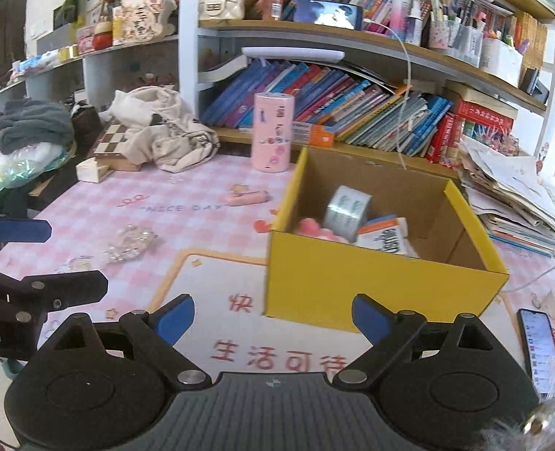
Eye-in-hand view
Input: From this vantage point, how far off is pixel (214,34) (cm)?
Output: Approx. 59.0 centimeters.
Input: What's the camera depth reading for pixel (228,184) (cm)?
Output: Approx. 53.4 centimeters.
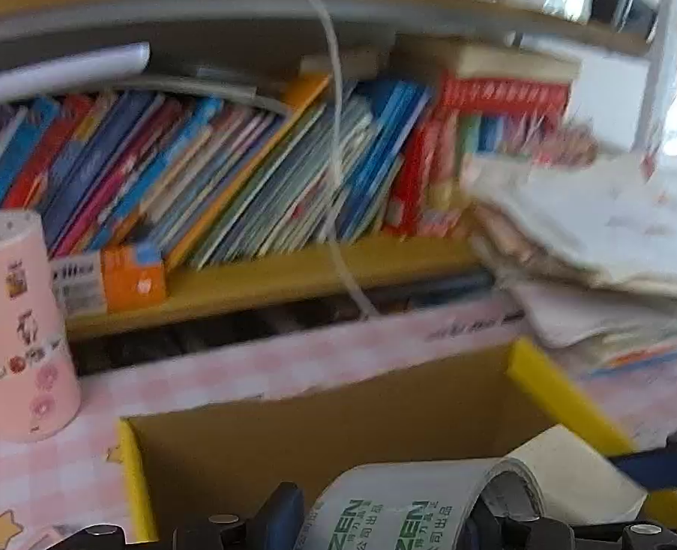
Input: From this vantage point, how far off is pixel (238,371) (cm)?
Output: Approx. 49.1 centimeters.
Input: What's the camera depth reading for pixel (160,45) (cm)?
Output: Approx. 56.0 centimeters.
